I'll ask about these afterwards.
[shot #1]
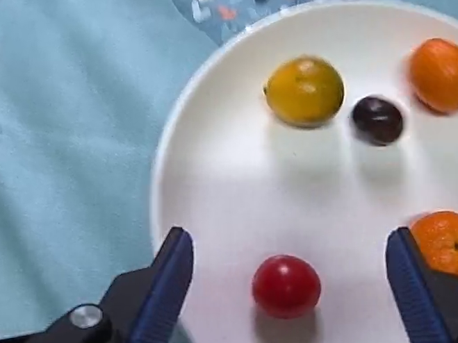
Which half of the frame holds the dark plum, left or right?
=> right
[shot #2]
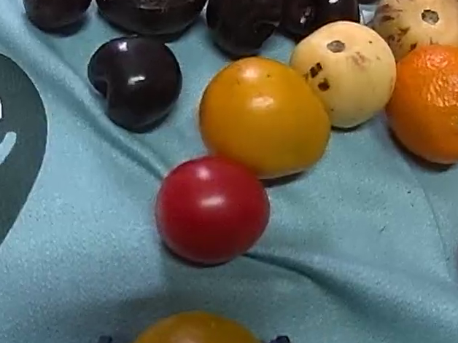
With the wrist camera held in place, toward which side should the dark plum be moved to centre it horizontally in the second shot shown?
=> right
